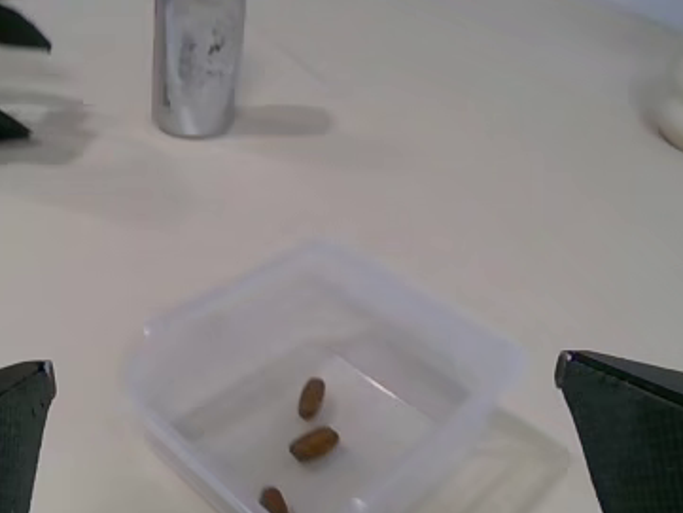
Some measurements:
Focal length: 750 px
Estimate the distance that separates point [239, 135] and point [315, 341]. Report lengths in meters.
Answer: Just about 0.21 meters.
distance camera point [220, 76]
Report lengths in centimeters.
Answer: 46 centimeters from the camera.
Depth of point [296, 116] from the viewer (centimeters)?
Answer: Maybe 53 centimeters.
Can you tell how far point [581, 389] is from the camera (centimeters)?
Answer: Estimated at 10 centimeters.
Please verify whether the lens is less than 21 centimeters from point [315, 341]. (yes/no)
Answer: no
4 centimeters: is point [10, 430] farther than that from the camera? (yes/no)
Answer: yes
